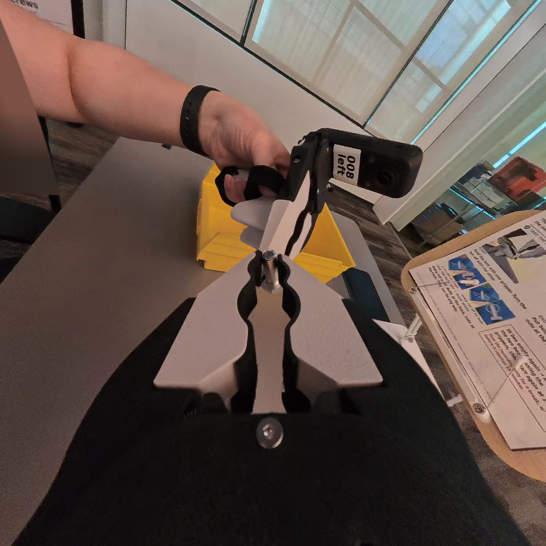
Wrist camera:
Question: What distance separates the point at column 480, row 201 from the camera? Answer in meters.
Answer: 2.82

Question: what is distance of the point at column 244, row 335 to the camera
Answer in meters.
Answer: 0.08

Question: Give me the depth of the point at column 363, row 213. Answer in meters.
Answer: 3.22

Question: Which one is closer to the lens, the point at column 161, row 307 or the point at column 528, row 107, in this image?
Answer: point at column 161, row 307

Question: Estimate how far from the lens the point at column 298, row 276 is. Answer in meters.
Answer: 0.11

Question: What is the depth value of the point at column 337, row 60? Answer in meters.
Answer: 2.26

